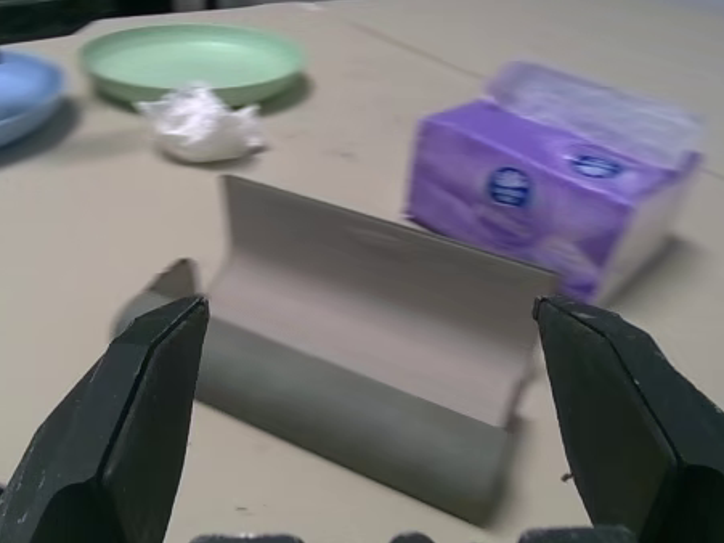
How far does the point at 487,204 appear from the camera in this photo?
336 mm

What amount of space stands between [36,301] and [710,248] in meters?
0.378

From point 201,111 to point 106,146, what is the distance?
3.22 inches

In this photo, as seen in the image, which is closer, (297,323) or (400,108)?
(297,323)

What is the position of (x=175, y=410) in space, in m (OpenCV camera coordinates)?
(-0.031, 0.023, 0.103)

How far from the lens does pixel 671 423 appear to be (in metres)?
0.086

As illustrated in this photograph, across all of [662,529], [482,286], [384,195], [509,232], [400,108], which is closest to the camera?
[662,529]

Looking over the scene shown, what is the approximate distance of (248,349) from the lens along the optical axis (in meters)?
0.233

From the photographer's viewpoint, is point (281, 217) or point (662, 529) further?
point (281, 217)

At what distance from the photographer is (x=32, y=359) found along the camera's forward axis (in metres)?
0.252

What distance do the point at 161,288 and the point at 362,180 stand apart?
0.191 m

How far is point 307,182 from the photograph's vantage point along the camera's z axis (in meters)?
0.413

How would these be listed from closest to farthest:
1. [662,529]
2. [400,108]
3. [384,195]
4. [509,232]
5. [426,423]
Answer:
[662,529] < [426,423] < [509,232] < [384,195] < [400,108]

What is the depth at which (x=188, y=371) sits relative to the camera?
111 mm

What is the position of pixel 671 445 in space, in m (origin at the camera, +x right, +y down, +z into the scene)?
(0.038, 0.022, 0.082)

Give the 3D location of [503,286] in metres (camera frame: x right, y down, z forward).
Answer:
(0.056, 0.006, 0.258)

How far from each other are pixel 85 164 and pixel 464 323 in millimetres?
275

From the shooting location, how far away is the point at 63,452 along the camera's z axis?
0.076 metres

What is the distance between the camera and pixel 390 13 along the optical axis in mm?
867

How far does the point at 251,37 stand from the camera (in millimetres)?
615

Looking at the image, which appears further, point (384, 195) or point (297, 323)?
point (384, 195)

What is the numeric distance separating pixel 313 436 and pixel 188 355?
120 millimetres
